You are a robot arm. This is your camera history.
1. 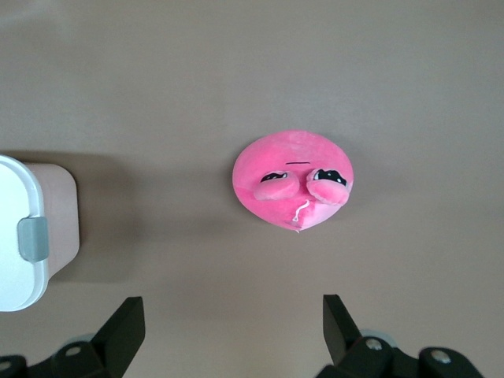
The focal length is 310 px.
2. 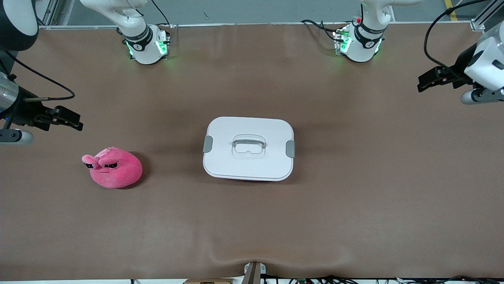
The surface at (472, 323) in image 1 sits 59.2 centimeters from the camera.
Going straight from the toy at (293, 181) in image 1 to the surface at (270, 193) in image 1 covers 3.2 centimeters.
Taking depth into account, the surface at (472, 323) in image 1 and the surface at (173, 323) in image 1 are 59.3 centimeters apart.
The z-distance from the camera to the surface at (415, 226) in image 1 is 56.5 centimeters.
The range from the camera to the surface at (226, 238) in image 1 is 58.3 centimeters.
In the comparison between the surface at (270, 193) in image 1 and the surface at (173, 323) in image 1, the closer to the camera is the surface at (270, 193) in image 1.
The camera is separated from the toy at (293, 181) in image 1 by 38.4 centimeters.
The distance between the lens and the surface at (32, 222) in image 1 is 43.2 centimeters.
